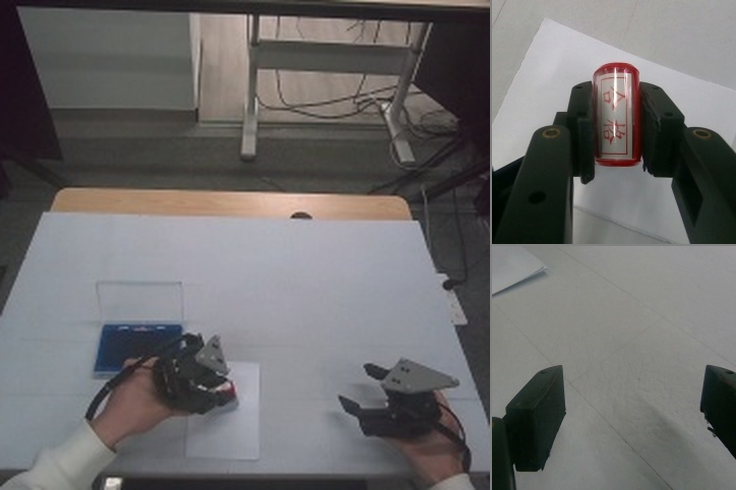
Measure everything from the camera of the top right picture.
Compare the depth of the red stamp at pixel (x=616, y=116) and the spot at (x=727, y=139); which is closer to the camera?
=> the red stamp at pixel (x=616, y=116)
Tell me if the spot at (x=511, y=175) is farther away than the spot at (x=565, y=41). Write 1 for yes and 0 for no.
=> 0
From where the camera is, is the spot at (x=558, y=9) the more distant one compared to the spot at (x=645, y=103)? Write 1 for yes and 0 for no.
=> 1
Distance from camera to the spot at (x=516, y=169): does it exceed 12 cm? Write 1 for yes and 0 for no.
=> 0
